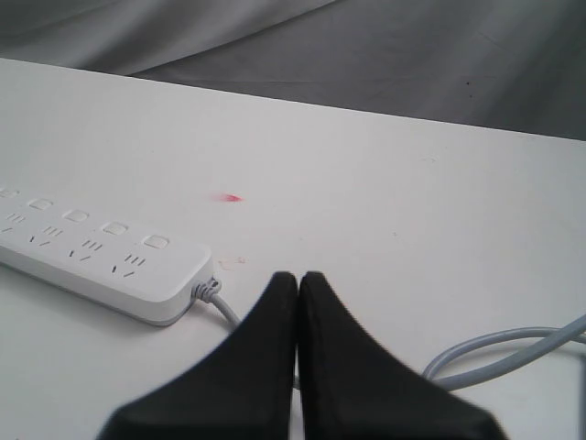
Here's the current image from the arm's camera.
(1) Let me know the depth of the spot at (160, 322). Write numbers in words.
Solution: thirty-three centimetres
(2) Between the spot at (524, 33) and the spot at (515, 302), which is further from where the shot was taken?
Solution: the spot at (524, 33)
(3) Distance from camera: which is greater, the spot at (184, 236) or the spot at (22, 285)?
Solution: the spot at (184, 236)
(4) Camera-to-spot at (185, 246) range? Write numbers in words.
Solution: thirty-six centimetres
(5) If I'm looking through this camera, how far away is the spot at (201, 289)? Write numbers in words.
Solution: thirty-four centimetres
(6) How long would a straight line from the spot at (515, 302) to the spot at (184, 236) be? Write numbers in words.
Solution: twenty-nine centimetres
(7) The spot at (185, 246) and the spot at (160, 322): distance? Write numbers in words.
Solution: six centimetres
